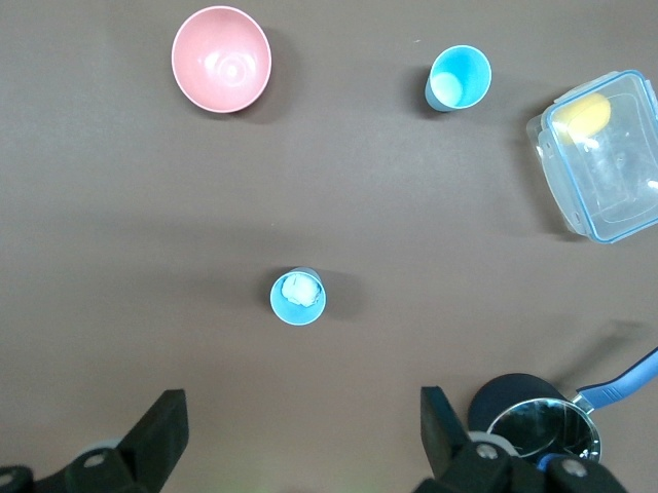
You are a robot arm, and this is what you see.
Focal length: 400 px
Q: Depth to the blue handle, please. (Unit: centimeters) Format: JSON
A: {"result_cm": 54.2}
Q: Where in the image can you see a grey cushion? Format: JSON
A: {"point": null}
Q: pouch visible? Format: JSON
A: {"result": false}
